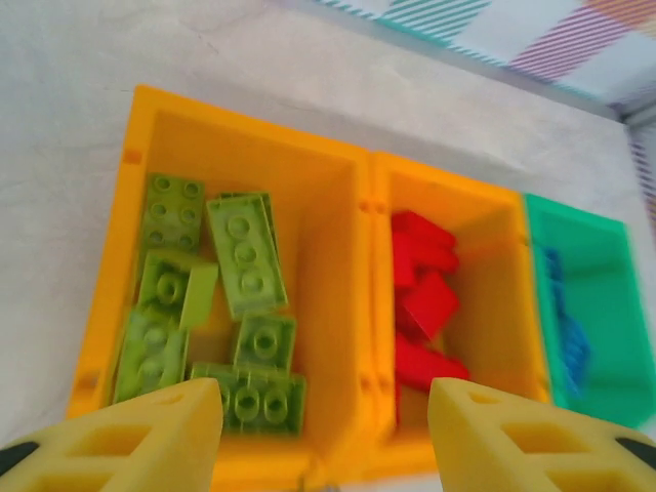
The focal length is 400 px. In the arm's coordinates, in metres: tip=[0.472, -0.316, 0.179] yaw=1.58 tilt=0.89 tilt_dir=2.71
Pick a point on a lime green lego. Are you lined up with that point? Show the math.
Lime green lego: pixel (253, 284)
Going straight down, the gripper lands at: (194, 390)
Gap right in the image ≈ 0.021 m
Gap up in the image ≈ 0.055 m
Image right, in the arm's axes = (cos(yaw), sin(yaw)) = (cos(1.58), sin(1.58)) = (-0.009, 1.000)
Image up, in the arm's axes = (-sin(yaw), cos(yaw)) = (-1.000, -0.009)
Move = gap right × image right + gap up × image up = 0.021 × (-0.009, 1.000) + 0.055 × (-1.000, -0.009) = (-0.055, 0.021) m
Target = tip + move = (0.472, -0.316) + (-0.055, 0.021) = (0.417, -0.295) m
Distance to move = √((-0.055)² + 0.021²) = 0.059 m
Lined up (within 0.02 m)? 0.059 ≥ 0.02, so no
